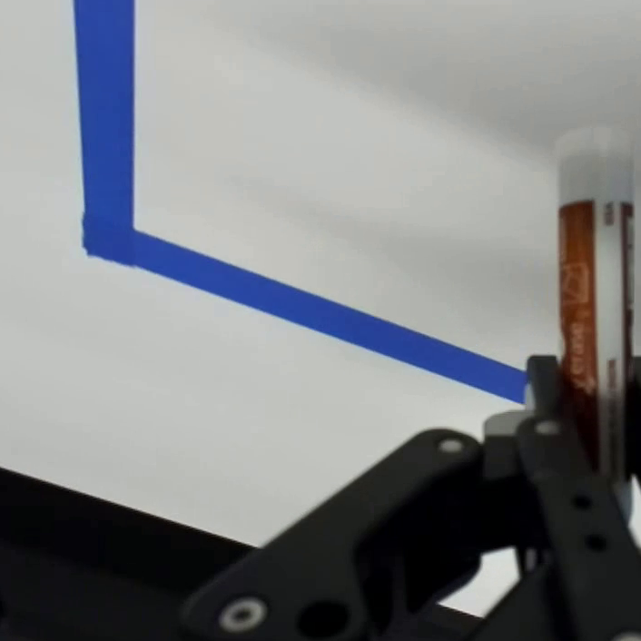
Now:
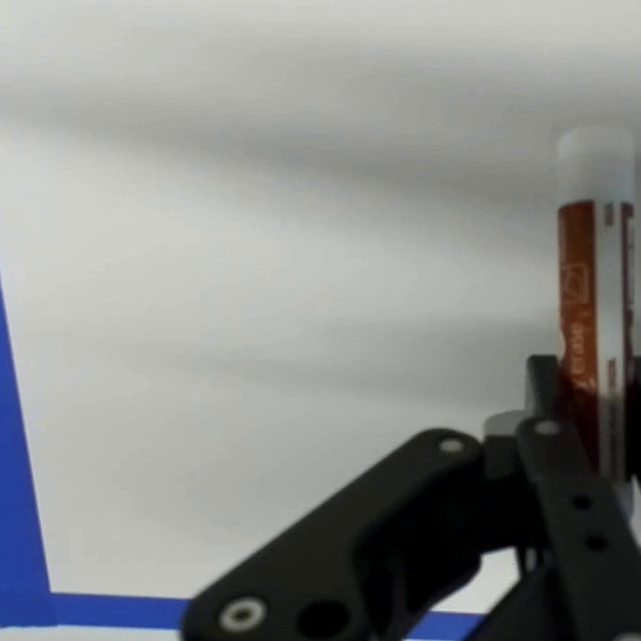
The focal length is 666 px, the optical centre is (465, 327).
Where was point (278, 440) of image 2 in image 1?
[353, 114]
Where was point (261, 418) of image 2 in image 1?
[343, 83]
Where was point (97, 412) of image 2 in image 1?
[197, 38]
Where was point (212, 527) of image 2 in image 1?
[279, 199]
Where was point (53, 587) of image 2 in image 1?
[133, 225]
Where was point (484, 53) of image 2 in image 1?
out of view
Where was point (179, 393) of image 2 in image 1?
[273, 34]
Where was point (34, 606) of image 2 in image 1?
[115, 241]
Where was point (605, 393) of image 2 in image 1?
on the gripper
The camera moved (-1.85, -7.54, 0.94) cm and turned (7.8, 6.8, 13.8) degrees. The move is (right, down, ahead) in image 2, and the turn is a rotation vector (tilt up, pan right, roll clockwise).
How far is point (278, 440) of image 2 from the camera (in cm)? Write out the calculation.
Same point in image 1: (353, 114)
Lens distortion: small
With the camera's turn undone = (353, 114) rotated by (-7.8, -6.8, -13.8) degrees = (238, 246)
Shift in y = 246 - 440 = -194 px
Pixels from centre = 246 - 327 = -81 px
Depth = (focal length * move down - pixels from centre * move ahead) / shift = (666 * (-7.54) - (-81) * 0.94) / (-194) = (-5021.64 - (-76.14)) / (-194) = -4945.5 / (-194) = 25.5 cm
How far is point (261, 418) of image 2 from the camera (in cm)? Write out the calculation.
Same point in image 1: (343, 83)
Lens distortion: small
With the camera's turn undone = (343, 83) rotated by (-7.8, -6.8, -13.8) degrees = (221, 219)
Shift in y = 219 - 418 = -199 px
Pixels from centre = 219 - 327 = -108 px
Depth = (focal length * move down - pixels from centre * move ahead) / shift = (666 * (-7.54) - (-108) * 0.94) / (-199) = (-5021.64 - (-101.52)) / (-199) = -4920.12 / (-199) = 24.7 cm
